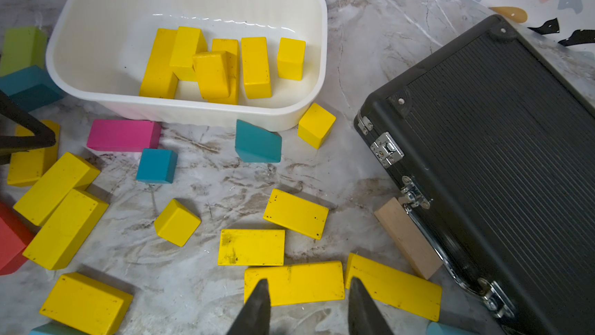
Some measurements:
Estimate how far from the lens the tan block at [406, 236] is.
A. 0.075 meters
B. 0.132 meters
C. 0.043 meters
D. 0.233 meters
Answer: D. 0.233 meters
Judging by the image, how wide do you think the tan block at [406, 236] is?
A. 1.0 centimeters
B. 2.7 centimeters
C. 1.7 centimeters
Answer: B. 2.7 centimeters
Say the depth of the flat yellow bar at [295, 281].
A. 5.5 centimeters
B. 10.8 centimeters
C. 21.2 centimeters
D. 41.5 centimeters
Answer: C. 21.2 centimeters
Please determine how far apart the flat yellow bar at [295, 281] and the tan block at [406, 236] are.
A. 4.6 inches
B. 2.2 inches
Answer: A. 4.6 inches
